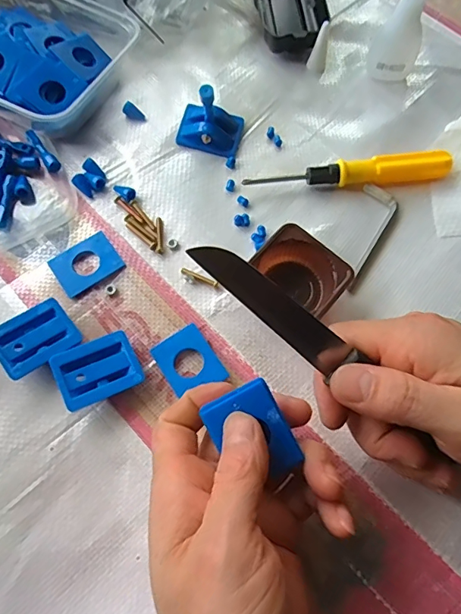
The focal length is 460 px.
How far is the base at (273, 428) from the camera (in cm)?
21.4
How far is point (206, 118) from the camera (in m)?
0.305
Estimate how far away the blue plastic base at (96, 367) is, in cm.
26.7
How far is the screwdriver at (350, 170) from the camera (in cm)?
32.2
